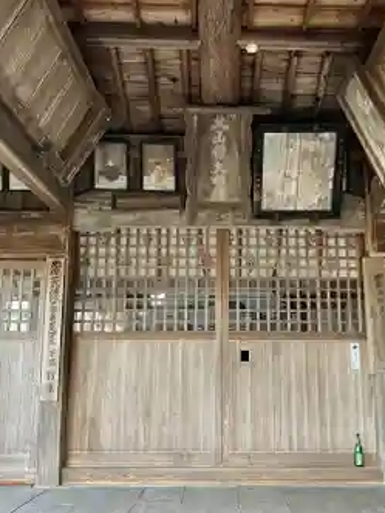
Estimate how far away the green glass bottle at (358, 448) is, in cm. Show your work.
Edges: (357, 432), (359, 467)
Actual size ≈ 28.5 cm
Size in the image = √((359 − 357)² + (467 − 432)²) = 35 px
Focal length ≈ 620 px
Depth = focal length × actual size / size in the image = 620 × 28.5 / 35 = 504.9 cm
